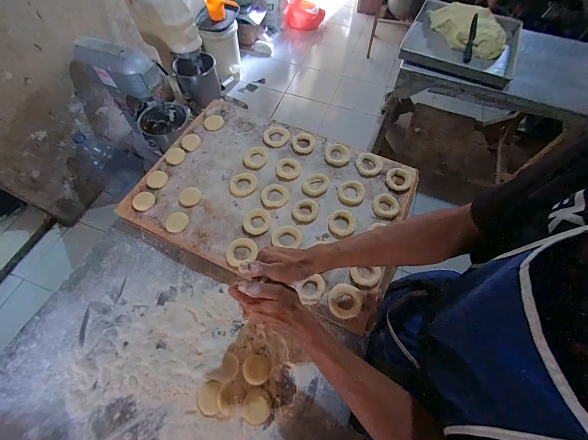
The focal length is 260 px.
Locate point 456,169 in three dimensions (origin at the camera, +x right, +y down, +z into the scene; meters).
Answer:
(1.026, -0.320, 1.619)

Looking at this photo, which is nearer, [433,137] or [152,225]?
[152,225]

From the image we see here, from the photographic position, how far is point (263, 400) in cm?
45.3

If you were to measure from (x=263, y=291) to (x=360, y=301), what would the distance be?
0.22 meters

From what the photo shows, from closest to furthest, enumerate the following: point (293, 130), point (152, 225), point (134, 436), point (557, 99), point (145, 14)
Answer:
point (134, 436)
point (152, 225)
point (293, 130)
point (557, 99)
point (145, 14)

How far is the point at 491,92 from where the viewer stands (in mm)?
1203

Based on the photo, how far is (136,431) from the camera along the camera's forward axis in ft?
1.43

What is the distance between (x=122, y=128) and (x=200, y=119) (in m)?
1.29

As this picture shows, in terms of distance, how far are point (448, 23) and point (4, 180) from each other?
93.88 inches

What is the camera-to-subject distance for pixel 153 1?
1451mm

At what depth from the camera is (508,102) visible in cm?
122.4

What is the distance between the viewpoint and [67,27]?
1.39 m

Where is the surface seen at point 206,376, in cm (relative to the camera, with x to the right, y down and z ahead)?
(-15.6, 27.9, 45.8)

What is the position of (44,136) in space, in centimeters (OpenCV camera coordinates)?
(-129.0, -43.2, 132.7)

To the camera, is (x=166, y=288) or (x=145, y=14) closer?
(x=166, y=288)

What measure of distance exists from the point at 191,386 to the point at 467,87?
1553 millimetres

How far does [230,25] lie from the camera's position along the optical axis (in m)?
2.10

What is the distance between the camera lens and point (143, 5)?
4.572 ft

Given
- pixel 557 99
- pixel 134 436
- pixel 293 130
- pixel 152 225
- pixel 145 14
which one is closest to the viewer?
pixel 134 436

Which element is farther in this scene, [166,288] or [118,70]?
[118,70]

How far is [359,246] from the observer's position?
0.41 meters

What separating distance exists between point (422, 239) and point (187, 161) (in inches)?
22.24

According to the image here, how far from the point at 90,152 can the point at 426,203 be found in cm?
201.5
